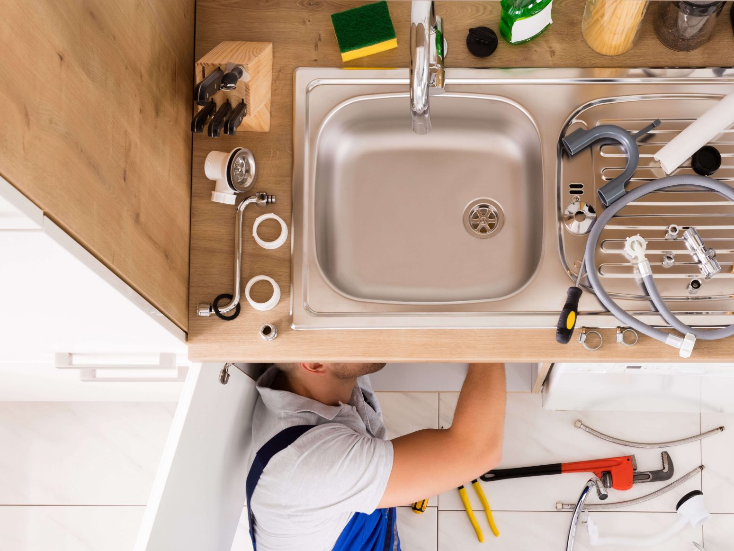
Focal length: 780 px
distance between the white plastic pipe at (700, 132) and the wooden knife block at (247, 87) (metres): 0.71
direct distance the screwdriver with yellow handle at (568, 312)–the stainless steel sink at (518, 194) (metres): 0.30
the screwdriver with yellow handle at (568, 312) compared to the stainless steel sink at (518, 194), nearer: screwdriver with yellow handle
distance camera to the wooden knife block (metres): 1.20
